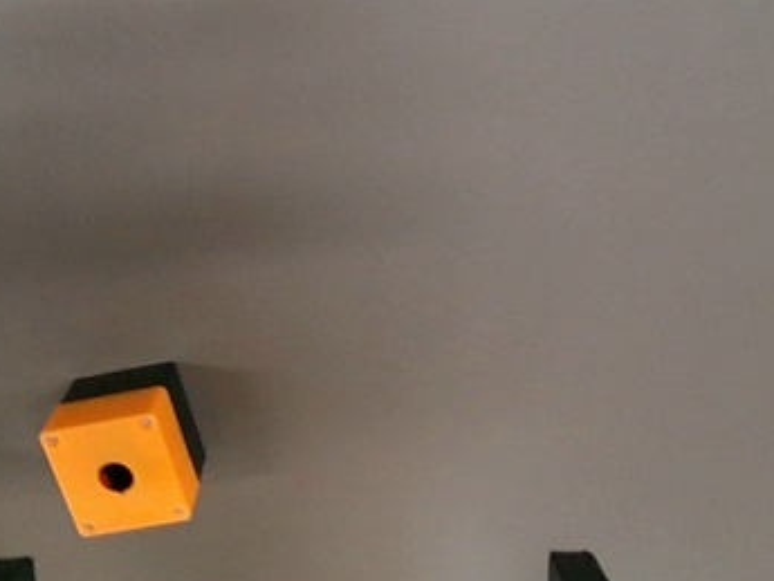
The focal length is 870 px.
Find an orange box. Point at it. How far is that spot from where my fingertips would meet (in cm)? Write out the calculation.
Where the fingertips would meet: at (293, 566), depth ≈ 16.4 cm
Orange box: at (124, 449), depth ≈ 51.1 cm
Ahead = object depth − fingertip depth = 51.1 − 16.4 = 34.7 cm
Right of the fingertips ≈ -12.3 cm
Down from the fingertips ≈ 5.8 cm
Total distance = √(ahead² + right² + down²) = √(34.7² + (-12.3)² + 5.8²) = 37.3 cm
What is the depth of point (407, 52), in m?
0.482
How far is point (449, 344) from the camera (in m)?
0.550
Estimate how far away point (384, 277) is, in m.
0.533
